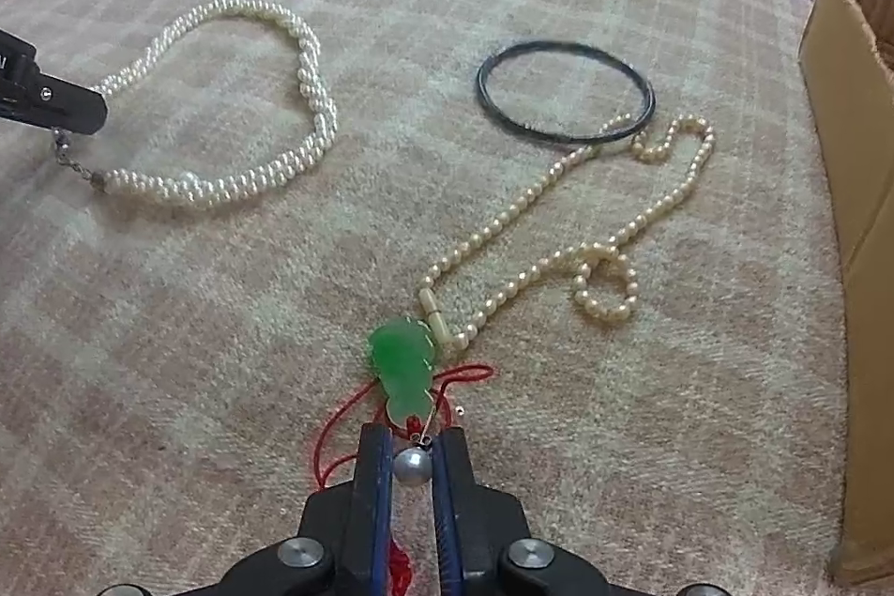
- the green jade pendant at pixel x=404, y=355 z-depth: 6 in
